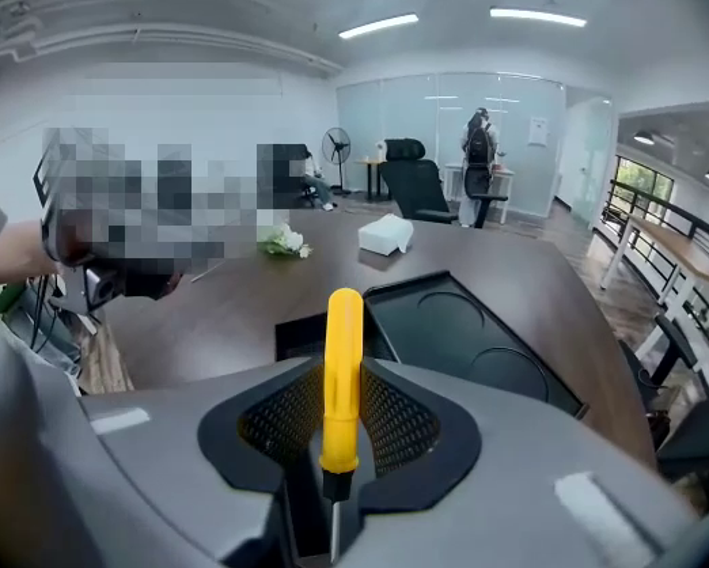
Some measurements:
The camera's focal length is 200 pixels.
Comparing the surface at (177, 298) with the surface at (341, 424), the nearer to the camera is the surface at (341, 424).
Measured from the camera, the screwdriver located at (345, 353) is 11.1 centimetres away.
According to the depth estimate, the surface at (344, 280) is 42.3 centimetres from the camera.
